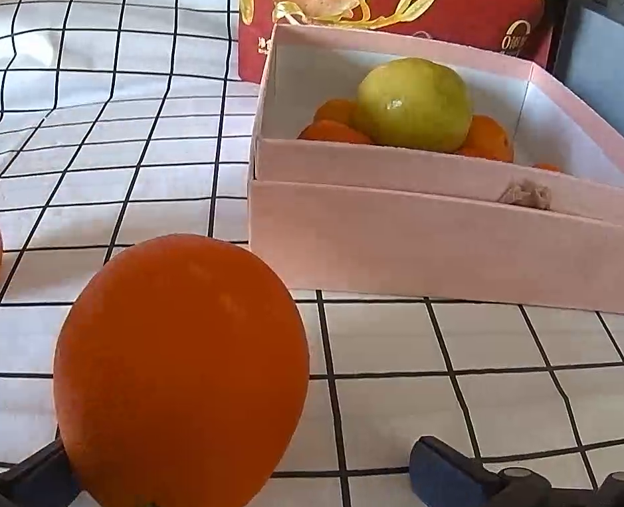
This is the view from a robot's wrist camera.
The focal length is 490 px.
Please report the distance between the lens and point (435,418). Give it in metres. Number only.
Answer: 0.164
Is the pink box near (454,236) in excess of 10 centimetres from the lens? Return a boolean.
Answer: True
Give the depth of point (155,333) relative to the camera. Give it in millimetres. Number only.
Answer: 85
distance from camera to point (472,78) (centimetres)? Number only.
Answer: 33.9
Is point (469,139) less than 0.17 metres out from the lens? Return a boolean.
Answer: False
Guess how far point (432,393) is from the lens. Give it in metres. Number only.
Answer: 0.173
